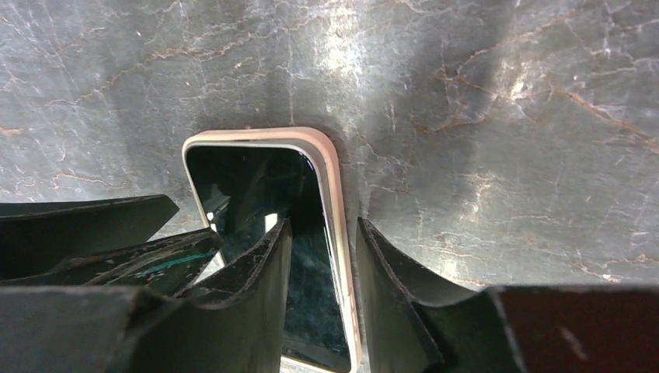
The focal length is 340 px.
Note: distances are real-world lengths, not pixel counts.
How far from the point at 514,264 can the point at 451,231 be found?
0.098ft

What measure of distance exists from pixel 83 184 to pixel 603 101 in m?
0.272

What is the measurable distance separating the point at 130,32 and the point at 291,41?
0.078 meters

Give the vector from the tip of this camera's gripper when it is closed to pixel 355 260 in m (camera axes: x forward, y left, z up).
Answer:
(0.021, -0.016, -0.020)

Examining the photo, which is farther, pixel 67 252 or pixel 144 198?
pixel 144 198

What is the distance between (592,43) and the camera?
97 millimetres

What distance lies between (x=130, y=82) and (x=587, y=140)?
19.3cm

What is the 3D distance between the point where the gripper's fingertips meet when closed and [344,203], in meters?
0.015

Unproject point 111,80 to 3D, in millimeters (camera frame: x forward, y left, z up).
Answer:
(165, 108, 53)

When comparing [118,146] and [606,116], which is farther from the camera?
[118,146]

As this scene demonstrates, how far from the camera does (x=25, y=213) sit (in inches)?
5.25

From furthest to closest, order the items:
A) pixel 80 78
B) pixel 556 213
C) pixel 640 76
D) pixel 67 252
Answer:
pixel 80 78 → pixel 67 252 → pixel 556 213 → pixel 640 76

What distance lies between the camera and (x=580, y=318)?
0.032 m

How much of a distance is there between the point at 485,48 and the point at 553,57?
2.0cm

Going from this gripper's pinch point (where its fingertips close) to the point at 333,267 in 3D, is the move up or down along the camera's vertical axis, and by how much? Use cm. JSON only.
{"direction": "down", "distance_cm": 2.1}

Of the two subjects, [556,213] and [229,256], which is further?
[229,256]

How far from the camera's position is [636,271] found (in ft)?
0.413

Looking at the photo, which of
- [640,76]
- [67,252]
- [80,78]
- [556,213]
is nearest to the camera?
[640,76]

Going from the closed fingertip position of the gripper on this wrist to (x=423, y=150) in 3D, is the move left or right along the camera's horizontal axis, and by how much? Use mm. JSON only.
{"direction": "right", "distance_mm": 39}

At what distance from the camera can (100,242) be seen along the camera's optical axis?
6.25 inches

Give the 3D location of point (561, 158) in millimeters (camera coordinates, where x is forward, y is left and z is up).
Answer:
(115, -81, 10)

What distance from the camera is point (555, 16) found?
0.319ft

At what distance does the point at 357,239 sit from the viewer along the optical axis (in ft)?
0.469

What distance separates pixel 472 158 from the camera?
125 millimetres

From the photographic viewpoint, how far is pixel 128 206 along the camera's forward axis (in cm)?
16.4

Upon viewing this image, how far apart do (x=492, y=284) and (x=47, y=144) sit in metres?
0.266

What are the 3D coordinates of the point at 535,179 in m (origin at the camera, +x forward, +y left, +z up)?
(0.122, -0.076, 0.003)
